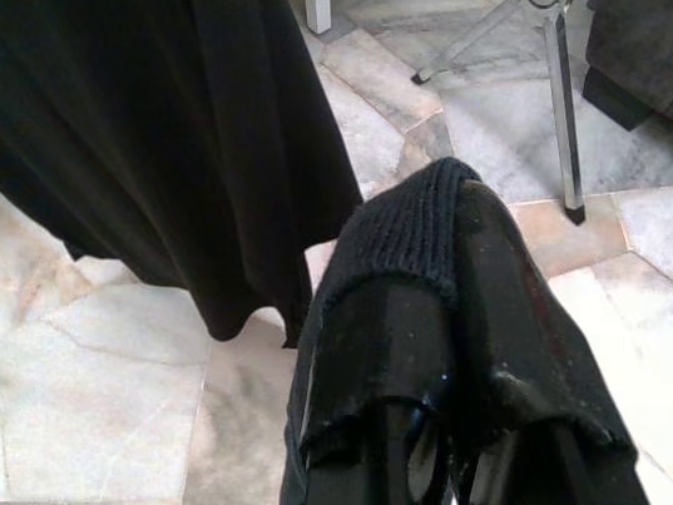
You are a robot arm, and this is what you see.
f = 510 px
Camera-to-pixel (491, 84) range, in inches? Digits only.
39.2
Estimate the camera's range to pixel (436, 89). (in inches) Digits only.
39.2
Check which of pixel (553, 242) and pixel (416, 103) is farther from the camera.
pixel (416, 103)
